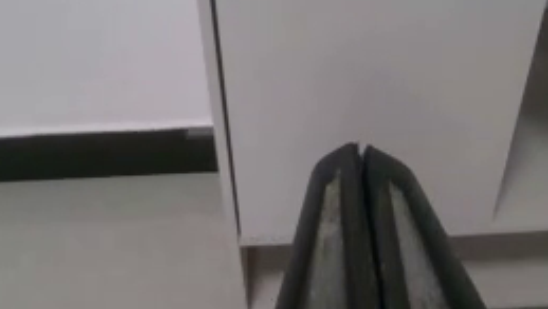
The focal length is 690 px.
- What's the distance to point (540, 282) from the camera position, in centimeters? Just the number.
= 65
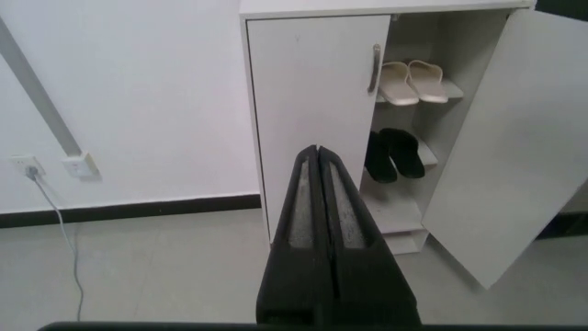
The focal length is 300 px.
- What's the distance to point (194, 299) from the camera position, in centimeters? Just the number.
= 77
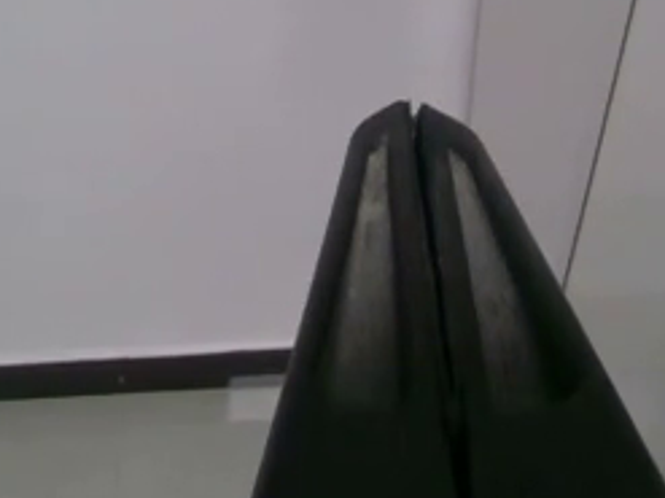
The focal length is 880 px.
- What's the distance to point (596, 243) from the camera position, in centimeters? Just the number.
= 43
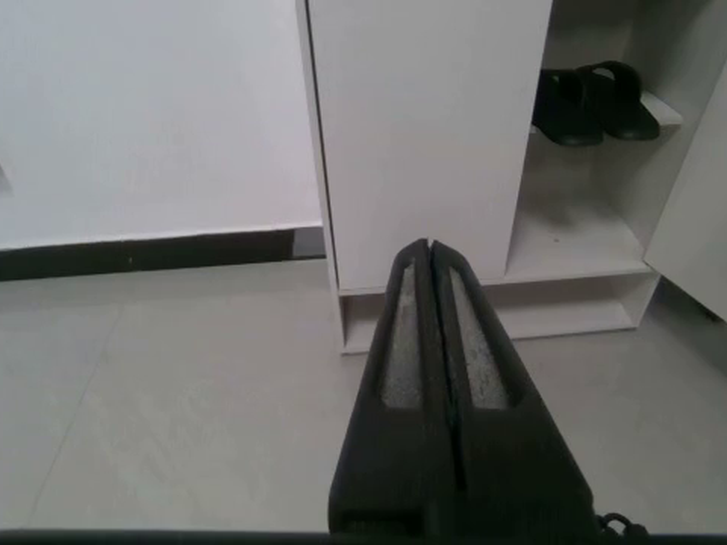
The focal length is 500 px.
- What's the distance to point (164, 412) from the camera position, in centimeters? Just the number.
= 64
